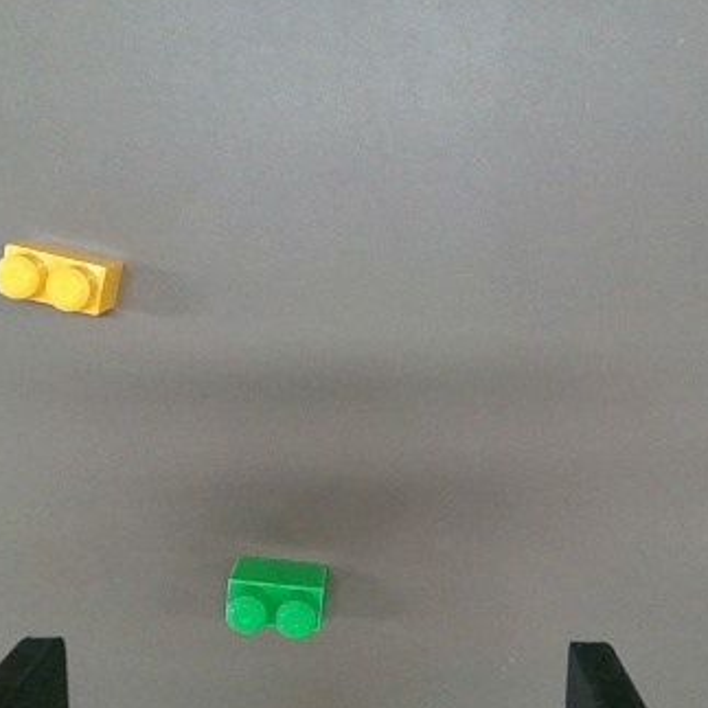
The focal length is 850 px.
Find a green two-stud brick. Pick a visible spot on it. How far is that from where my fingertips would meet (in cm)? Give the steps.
Where the fingertips would meet: at (321, 661), depth ≈ 16.4 cm
Green two-stud brick: at (275, 597), depth ≈ 55.2 cm
Ahead = object depth - fingertip depth = 55.2 - 16.4 = 38.8 cm
Right of the fingertips ≈ -5.5 cm
Down from the fingertips ≈ 10.5 cm
Total distance = sqrt(ahead^2 + right^2 + down^2) = sqrt(38.8^2 + (-5.5)^2 + 10.5^2) = 40.6 cm
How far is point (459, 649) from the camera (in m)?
0.61
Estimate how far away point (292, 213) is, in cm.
54.7
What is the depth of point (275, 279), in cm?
55.6
